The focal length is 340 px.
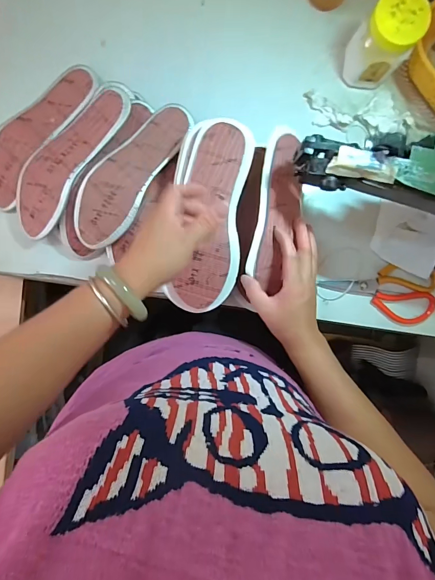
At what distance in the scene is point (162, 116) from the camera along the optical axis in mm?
509

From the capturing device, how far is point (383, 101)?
53.0cm

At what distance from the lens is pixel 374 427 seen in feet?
1.287

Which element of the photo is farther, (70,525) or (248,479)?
(248,479)

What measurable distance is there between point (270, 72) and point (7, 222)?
478mm

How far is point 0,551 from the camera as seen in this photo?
14.4 cm

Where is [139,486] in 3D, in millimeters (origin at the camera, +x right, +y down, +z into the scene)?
(-39, 98, 170)

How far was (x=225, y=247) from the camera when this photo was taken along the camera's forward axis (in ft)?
1.463

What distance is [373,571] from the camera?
16.6 cm

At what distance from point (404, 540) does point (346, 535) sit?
1.29 inches

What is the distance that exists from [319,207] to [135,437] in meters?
0.476

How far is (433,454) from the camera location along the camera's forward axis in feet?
3.537

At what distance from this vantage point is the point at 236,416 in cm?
24.6

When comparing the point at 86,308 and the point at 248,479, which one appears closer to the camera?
the point at 248,479

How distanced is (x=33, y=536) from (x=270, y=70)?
632mm

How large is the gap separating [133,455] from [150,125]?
468 millimetres

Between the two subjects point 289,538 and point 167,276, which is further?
point 167,276

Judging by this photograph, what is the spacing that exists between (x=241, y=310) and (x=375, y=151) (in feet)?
0.928

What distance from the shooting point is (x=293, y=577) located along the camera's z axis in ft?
0.519

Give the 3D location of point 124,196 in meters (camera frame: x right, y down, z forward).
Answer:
(-0.133, -0.134, 0.491)

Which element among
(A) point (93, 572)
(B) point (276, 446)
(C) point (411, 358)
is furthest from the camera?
(C) point (411, 358)

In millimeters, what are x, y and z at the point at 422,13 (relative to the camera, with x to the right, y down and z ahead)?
(261, -352, 429)

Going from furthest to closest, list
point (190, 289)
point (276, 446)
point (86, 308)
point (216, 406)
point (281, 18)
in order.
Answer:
1. point (281, 18)
2. point (190, 289)
3. point (86, 308)
4. point (216, 406)
5. point (276, 446)
